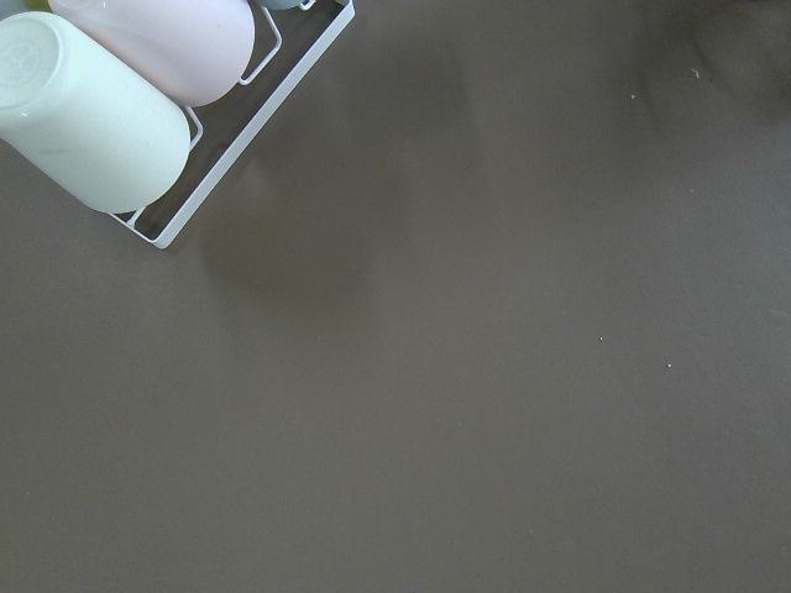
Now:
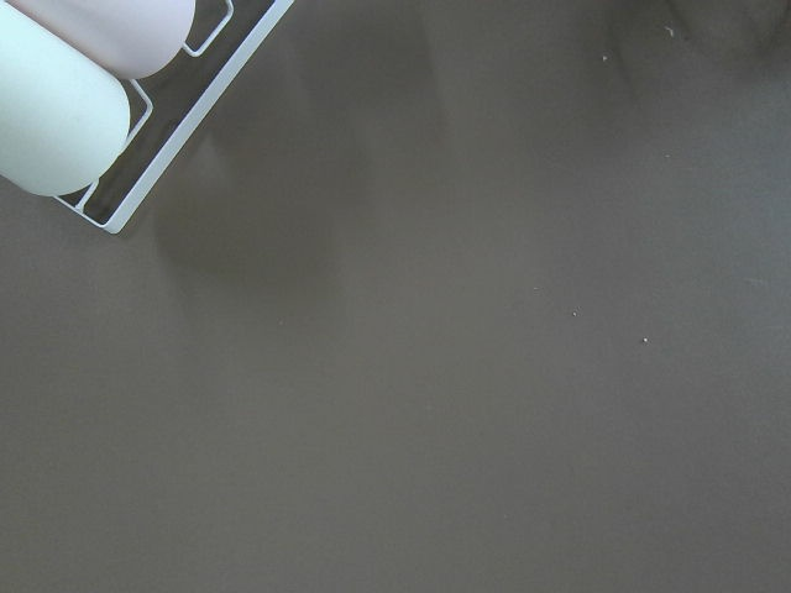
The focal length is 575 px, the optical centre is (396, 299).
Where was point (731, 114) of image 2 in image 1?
[753, 153]
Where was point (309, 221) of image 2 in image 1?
[348, 243]
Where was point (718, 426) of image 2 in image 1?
[738, 452]
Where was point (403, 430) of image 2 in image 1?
[433, 445]
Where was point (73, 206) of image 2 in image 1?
[125, 223]
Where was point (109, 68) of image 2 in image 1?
[173, 97]
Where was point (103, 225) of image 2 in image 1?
[152, 240]
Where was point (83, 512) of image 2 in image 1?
[124, 513]
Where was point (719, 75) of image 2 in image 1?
[743, 116]
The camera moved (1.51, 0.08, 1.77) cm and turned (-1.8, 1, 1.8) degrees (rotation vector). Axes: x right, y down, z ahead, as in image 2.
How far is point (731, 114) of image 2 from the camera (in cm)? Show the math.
In image 1: (753, 153)
Lens distortion: small
With the camera's turn undone = (753, 153) rotated by (1.8, -1, -1.8) degrees = (737, 124)
Disparity in y = 124 - 114 = 10 px
Pixels from centre = 124 - 299 = -175 px
Depth = (focal length * move down - pixels from centre * move ahead) / disparity = (575 * 0.08 - (-175) * 1.77) / 10 = (46 - (-309.75)) / 10 = 355.75 / 10 = 35.6 cm
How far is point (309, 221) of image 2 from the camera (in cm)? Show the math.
In image 1: (348, 243)
Lens distortion: small
With the camera's turn undone = (348, 243) rotated by (1.8, -1, -1.8) degrees = (336, 226)
Disparity in x = 336 - 309 = 27 px
Pixels from centre = 336 - 396 = -60 px
Depth = (focal length * move right - pixels from centre * move ahead) / disparity = (575 * 1.51 - (-60) * 1.77) / 27 = (868.25 - (-106.2)) / 27 = 974.45 / 27 = 36.1 cm
